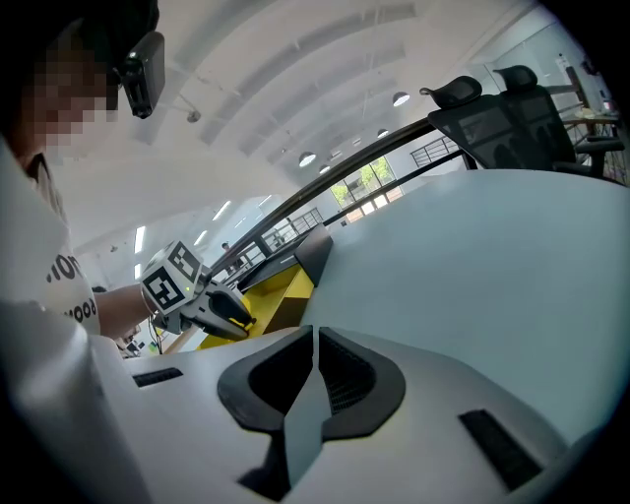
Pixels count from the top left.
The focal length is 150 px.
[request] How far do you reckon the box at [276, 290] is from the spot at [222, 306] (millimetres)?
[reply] 130
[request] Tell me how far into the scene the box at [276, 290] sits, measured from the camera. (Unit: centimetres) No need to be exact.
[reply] 35
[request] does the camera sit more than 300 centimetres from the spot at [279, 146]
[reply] yes
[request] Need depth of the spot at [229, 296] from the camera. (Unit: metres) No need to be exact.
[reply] 0.26
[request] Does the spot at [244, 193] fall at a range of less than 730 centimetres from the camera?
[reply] yes
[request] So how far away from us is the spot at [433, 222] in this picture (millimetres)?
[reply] 236
